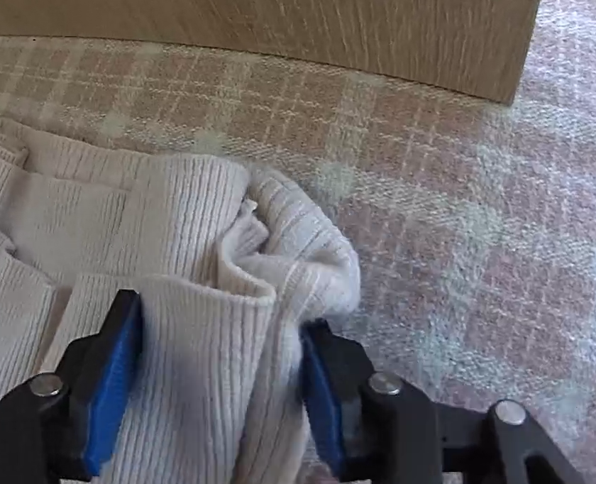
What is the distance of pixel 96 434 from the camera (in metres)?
0.068

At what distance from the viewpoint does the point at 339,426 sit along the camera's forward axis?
0.076 m

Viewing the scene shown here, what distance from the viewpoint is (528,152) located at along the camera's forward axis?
12.1 centimetres

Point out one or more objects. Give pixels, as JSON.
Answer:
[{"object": "sweater", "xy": [142, 248]}]

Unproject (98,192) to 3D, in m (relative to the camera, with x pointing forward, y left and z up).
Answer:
(0.162, 0.081, 0.019)

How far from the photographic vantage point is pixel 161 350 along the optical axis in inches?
4.08

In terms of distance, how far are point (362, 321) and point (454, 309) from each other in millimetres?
27

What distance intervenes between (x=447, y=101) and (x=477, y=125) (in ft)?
0.043

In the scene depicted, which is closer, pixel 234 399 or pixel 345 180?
pixel 234 399

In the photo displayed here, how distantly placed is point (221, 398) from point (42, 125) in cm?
16.8

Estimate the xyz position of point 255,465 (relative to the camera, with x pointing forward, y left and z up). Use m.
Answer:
(0.100, 0.008, -0.057)

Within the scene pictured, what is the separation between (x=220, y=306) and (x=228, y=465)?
0.136 feet

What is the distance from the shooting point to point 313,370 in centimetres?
9.4

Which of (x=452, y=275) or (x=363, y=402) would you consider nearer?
(x=363, y=402)

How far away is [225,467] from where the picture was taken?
0.098 metres

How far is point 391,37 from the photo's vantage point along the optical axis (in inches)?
4.67

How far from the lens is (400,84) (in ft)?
0.450

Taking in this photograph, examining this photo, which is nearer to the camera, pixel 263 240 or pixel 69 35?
pixel 263 240
